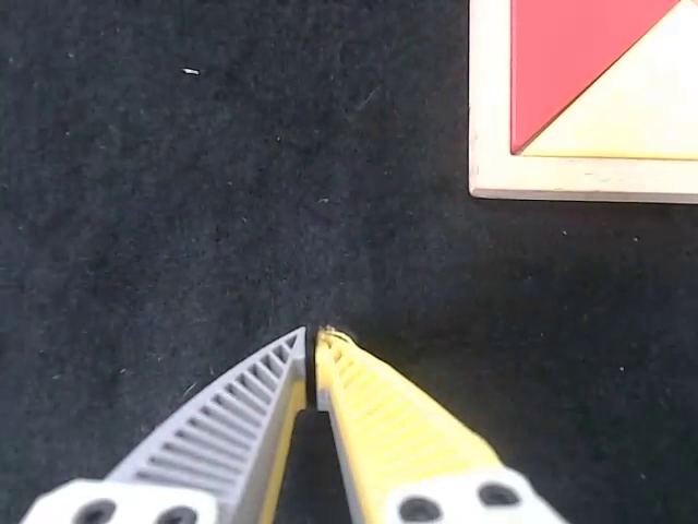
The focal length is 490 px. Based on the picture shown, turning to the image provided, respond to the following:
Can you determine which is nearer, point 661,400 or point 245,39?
point 661,400

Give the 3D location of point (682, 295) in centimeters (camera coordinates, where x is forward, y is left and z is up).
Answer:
(13.6, -9.2, -0.9)

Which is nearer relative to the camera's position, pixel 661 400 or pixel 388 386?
pixel 388 386

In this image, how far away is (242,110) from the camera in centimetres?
16.0

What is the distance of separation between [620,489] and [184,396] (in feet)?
0.393

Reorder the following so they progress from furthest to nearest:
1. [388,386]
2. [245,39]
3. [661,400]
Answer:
[245,39]
[661,400]
[388,386]

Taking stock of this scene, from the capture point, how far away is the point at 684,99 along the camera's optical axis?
143 mm

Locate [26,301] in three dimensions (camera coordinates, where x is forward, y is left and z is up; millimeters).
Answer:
(156, 102, -13)

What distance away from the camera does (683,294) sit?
136 mm

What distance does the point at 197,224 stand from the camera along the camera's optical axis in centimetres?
15.5

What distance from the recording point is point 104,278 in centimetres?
15.1

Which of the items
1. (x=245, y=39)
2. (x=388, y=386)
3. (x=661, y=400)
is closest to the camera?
(x=388, y=386)

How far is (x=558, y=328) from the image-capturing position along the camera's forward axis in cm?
13.8

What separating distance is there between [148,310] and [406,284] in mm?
76

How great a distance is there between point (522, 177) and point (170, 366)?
0.115m

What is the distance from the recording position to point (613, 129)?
0.468 ft

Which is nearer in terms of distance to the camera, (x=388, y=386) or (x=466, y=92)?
(x=388, y=386)

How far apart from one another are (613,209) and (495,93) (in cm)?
4.8

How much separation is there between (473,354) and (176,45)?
138mm

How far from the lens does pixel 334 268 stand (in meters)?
0.148

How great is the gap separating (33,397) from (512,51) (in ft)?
0.577

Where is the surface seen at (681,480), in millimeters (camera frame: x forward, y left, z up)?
(128, -87, -57)

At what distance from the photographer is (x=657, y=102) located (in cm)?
14.3
